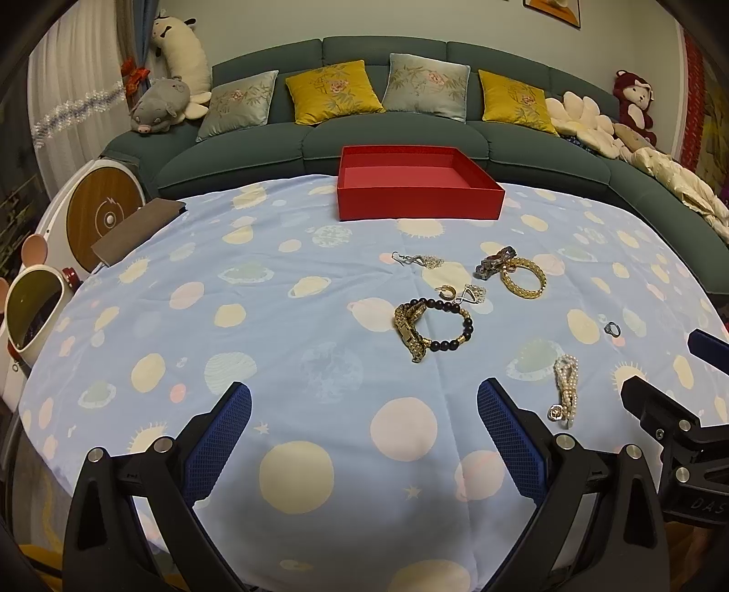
**Estimate how far from the lens the brown pouch located at (136, 228) is. [inches]**
Around 16.3 in.

**What depth would a depth sensor at the camera report for the empty red box located at (418, 189) in inches?**
Close to 13.9 in.

**What's the camera depth reading for the point at (304, 417) in inches?**
About 7.6 in.

**I need to know which of the point at (376, 394) and the gold watch located at (430, 329) is farther from the camera.**
The gold watch located at (430, 329) is more distant.

**The green sofa located at (387, 132) or the point at (494, 270): which one is nearer the camera?**
Going with the point at (494, 270).

**Need depth of the point at (279, 447) from the camera. [inches]**
The camera is 6.9 in from the point at (279, 447).

**Compare the depth of the point at (214, 421) and the point at (129, 230); which is closer to the camera?**
The point at (214, 421), by the look of it.

**What's the z-distance of the point at (187, 179) from the camera in inches?**
It's roughly 36.8 in from the lens.

